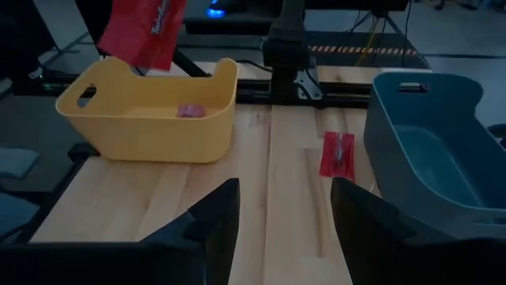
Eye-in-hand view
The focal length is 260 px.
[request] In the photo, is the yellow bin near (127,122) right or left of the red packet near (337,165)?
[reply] left
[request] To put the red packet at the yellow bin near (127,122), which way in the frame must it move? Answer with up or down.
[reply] up
